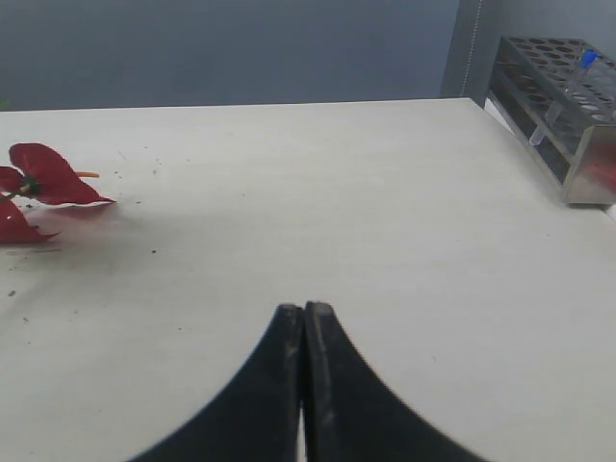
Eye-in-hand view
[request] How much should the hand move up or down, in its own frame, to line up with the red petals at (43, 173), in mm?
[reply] down by 39
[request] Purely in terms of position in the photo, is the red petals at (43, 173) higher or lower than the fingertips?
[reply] higher
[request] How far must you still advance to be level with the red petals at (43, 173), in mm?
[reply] 287
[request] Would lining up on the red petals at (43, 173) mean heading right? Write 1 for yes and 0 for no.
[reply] 0
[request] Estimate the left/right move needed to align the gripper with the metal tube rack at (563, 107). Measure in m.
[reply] right by 0.253
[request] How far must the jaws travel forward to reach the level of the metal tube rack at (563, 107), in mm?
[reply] 364
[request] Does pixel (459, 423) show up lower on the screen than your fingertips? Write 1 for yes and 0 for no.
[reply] 1
